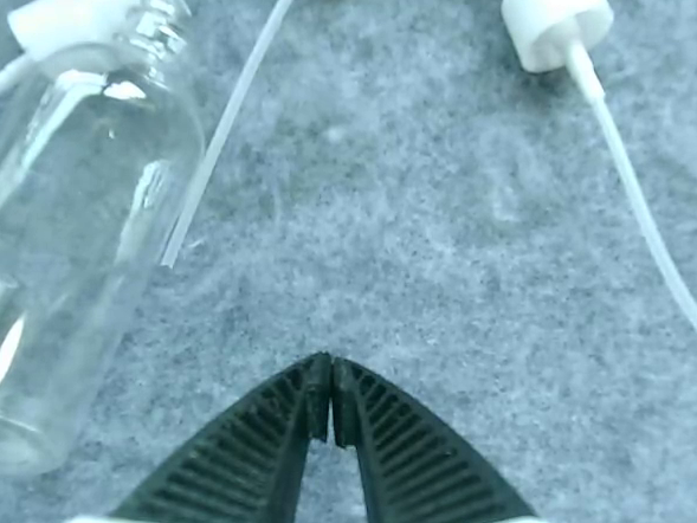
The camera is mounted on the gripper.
Camera-to-bottle at pixel (73, 221) range? Reply in plain English. -> Maybe 14.6 cm.
Estimate the true distance between the thin tube at pixel (227, 128) and the bottle at pixel (73, 221). Reply in plain English. -> Estimated: 4.8 cm.
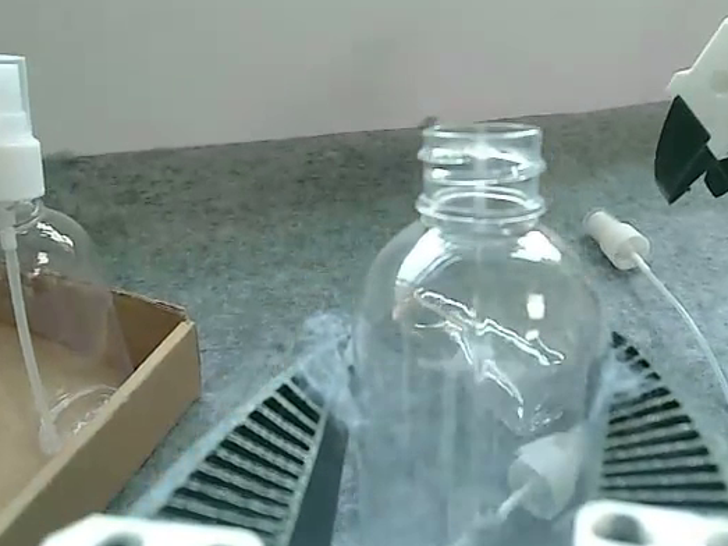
Camera-to-point at (689, 429) range? Reply in plain English. -> Maybe 9.2 cm.
Estimate the true distance between the point at (156, 75) and the point at (57, 429). Reply in plain English. -> Estimated: 24.5 cm.
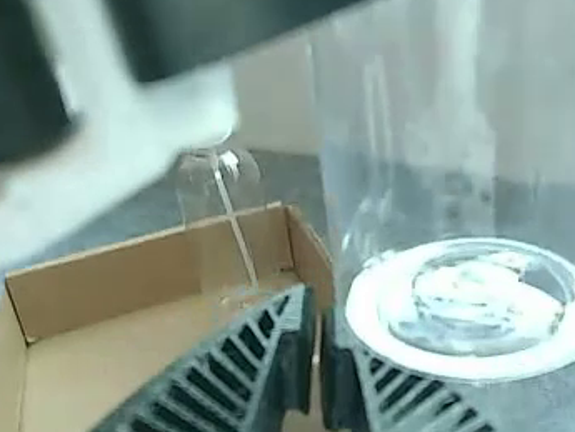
Camera-to-box at pixel (137, 337) range? Reply in plain English. -> Maybe 40.6 cm.
Estimate the true distance between the point at (67, 406) and the box at pixel (137, 337). Reply in plain English. -> Estimated: 5.2 cm.
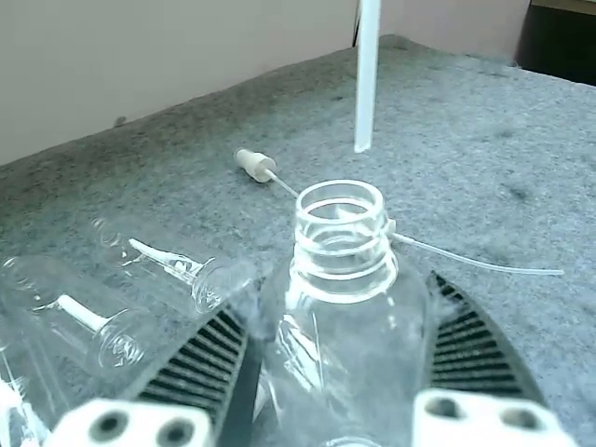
Camera-to-point at (46, 422) range? Reply in plain English. -> Maybe 20.0 cm.
Estimate the true distance between the point at (266, 98) and the point at (46, 422). Reply in plain English. -> Estimated: 48.7 cm.
